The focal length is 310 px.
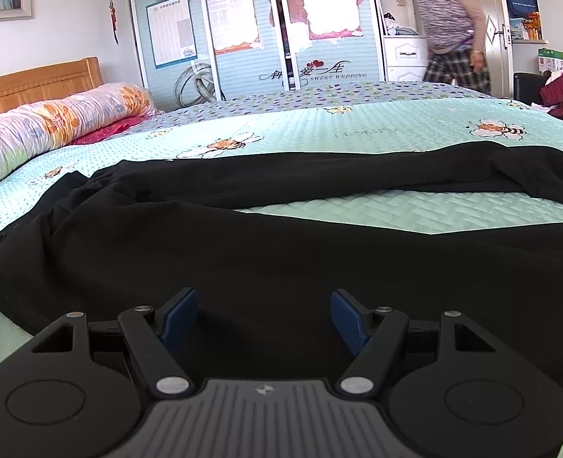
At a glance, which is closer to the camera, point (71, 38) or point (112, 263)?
point (112, 263)

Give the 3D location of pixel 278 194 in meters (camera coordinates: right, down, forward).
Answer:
(-0.003, -0.035, 0.314)

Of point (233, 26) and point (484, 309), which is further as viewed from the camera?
point (233, 26)

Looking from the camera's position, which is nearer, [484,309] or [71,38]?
[484,309]

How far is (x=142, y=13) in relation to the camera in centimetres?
210.4

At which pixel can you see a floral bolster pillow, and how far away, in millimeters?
(35, 130), 877 millimeters

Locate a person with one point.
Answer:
(454, 18)

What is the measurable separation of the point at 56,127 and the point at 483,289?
1.392 meters

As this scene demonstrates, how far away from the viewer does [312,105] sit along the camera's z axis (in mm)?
1001

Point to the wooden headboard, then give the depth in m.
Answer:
(14, 87), 1.044 m

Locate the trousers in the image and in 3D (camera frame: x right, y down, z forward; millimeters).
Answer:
(266, 247), at (-10, 13, 218)

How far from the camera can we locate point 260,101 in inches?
51.50

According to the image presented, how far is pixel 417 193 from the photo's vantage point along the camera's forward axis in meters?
0.288

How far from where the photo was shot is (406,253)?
7.21 inches

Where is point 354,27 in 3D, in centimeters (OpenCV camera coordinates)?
(58.1, -154.1, 199.8)

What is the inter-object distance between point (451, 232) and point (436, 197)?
83 millimetres

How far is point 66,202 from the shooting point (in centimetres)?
36.2

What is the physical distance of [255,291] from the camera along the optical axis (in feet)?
0.629

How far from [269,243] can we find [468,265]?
134mm

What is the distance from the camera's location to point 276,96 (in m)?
1.377

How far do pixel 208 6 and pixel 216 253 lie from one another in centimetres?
267.1
